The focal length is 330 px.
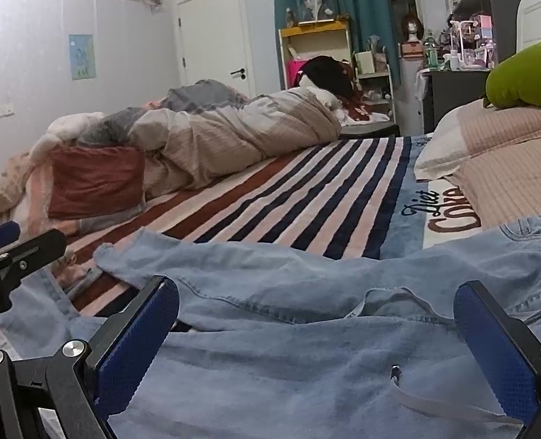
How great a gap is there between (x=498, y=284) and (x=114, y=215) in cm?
83.6

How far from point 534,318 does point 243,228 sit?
1.867 feet

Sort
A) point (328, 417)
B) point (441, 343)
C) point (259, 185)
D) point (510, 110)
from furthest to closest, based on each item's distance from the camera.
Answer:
point (259, 185) → point (510, 110) → point (441, 343) → point (328, 417)

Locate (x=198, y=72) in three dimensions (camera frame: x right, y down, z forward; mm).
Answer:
(-867, -1652, 3438)

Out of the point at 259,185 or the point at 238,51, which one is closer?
the point at 259,185

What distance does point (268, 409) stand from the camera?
0.828 feet

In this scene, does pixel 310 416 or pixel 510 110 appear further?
pixel 510 110

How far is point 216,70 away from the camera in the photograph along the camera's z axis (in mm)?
3351

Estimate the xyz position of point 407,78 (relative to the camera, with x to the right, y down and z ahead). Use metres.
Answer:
(1.241, -1.286, 2.624)

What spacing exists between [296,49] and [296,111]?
1969mm

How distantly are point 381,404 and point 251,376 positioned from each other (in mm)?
131

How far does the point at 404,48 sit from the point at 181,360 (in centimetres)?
306.2

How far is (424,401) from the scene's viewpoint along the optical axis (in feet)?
0.61

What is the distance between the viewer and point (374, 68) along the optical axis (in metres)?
2.53

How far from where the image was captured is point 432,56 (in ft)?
4.59

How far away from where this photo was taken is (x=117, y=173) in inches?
32.08

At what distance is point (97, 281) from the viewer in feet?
1.77

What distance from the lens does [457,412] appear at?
17.0 cm

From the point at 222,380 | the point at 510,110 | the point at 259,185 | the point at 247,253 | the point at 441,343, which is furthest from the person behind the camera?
the point at 259,185

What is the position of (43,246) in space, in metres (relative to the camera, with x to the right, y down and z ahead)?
(-0.143, 0.020, 0.170)

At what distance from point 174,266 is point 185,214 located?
0.30 meters

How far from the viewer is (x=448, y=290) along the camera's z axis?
290mm

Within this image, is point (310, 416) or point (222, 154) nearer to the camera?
point (310, 416)
